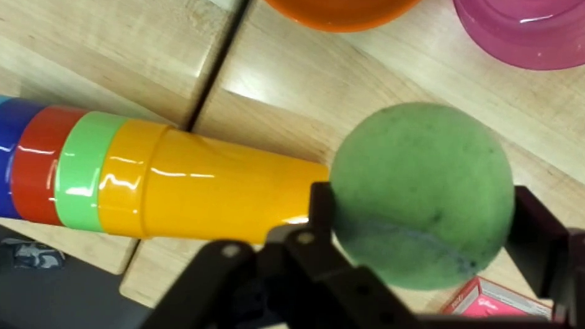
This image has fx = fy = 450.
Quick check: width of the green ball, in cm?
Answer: I'd say 5.5 centimeters.
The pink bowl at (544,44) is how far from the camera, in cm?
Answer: Around 27.6 centimeters.
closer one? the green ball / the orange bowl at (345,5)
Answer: Going with the green ball.
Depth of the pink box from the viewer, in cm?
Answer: The depth is 39.4 centimeters.
